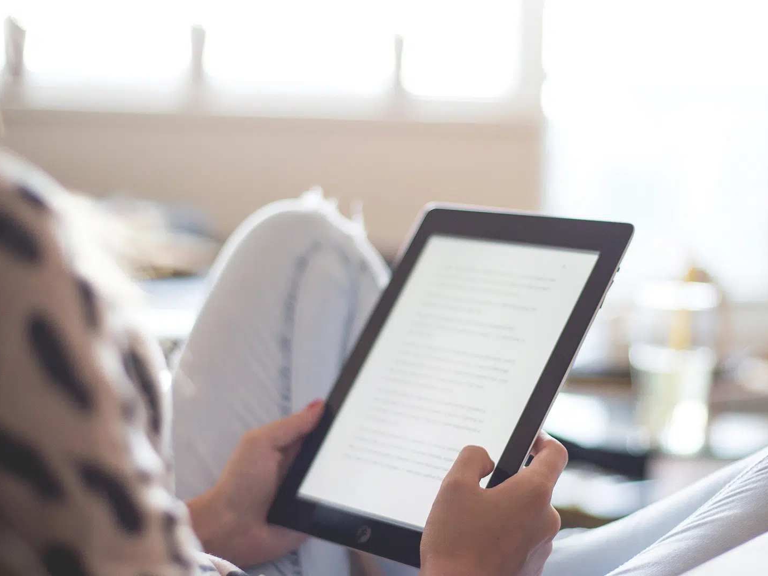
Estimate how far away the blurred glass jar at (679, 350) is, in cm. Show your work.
Opposite edges: (690, 268), (684, 455)
True size ≈ 35.2 cm
Size in the image = √((690 - 684)² + (455 - 268)²) = 187 px
Focal length ≈ 920 px
Depth = focal length × true size / size in the image = 920 × 35.2 / 187 = 173.2 cm
